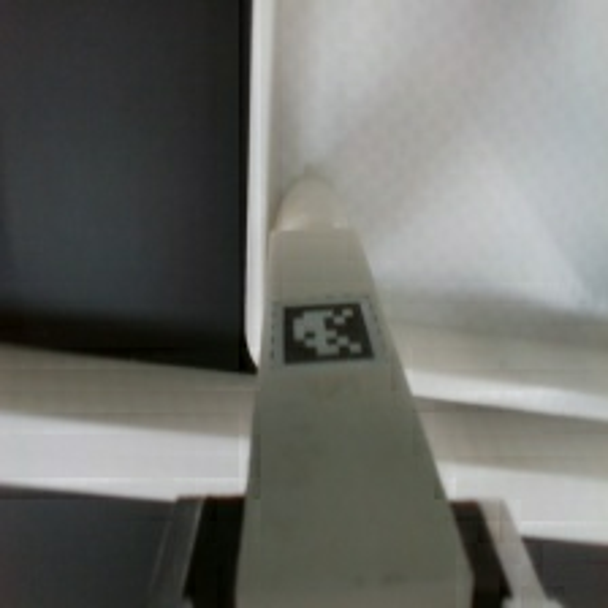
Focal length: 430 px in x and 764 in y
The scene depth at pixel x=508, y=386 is 6.9 inches.
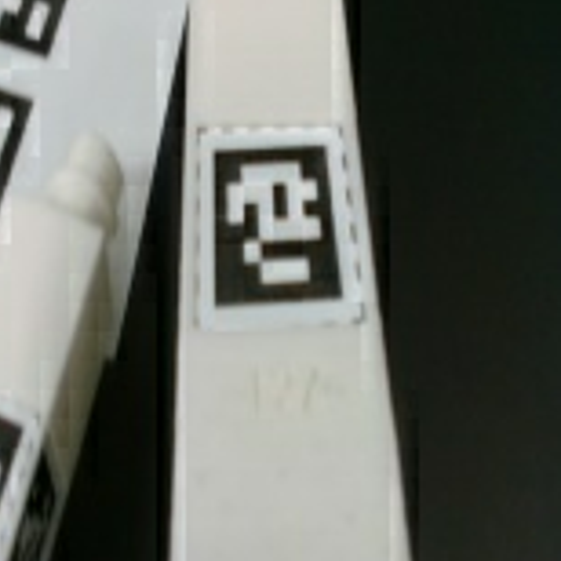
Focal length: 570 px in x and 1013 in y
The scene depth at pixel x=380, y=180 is 9.4 inches.
